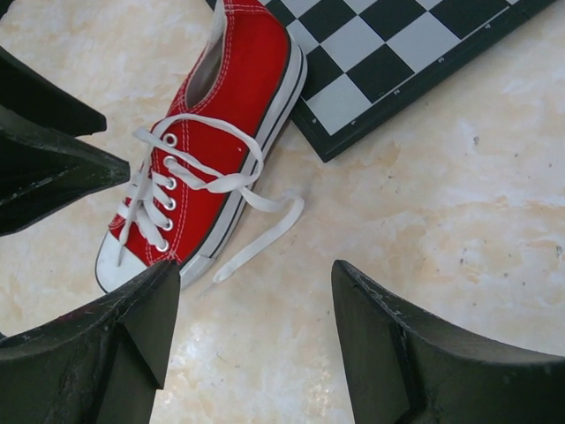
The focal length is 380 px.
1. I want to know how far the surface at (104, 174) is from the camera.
219 mm
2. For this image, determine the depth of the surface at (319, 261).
279 mm
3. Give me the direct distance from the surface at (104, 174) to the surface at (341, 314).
162 mm
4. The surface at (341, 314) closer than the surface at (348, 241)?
Yes
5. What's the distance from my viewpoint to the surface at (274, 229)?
296 mm
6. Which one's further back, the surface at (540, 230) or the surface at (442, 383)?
The surface at (540, 230)
